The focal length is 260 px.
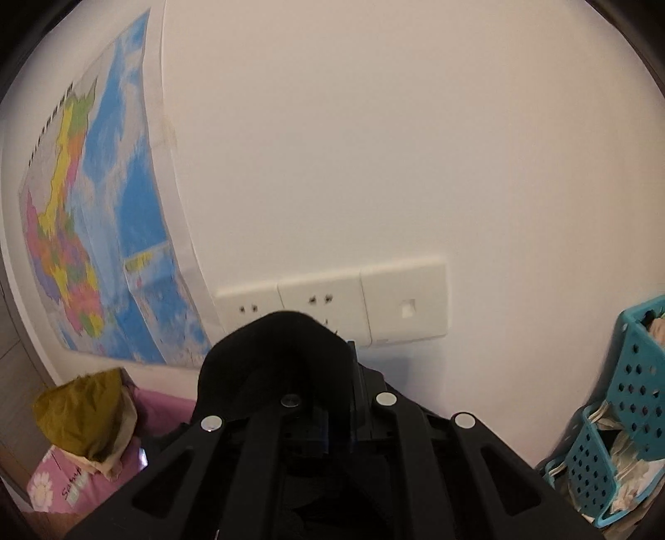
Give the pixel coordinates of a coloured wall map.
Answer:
[95,216]

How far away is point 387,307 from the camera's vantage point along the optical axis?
25.6cm

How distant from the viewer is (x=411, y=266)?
23.6 centimetres

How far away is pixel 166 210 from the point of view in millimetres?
253

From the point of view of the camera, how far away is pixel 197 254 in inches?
10.65

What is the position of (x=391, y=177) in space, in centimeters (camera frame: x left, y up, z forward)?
(-5.2, 9.7, 20.8)

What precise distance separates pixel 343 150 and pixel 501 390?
0.356m

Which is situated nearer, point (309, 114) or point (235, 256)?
point (309, 114)

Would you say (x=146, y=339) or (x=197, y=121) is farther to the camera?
(x=146, y=339)

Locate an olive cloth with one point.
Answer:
[83, 411]

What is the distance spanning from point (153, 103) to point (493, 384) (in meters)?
0.571

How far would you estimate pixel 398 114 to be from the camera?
0.600ft

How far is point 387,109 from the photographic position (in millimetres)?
183

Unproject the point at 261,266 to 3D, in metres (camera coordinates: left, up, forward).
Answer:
(0.075, 0.022, 0.263)

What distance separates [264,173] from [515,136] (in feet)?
0.823

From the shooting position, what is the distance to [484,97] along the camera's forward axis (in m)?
0.158

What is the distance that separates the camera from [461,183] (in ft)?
0.651

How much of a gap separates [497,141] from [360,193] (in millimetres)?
146
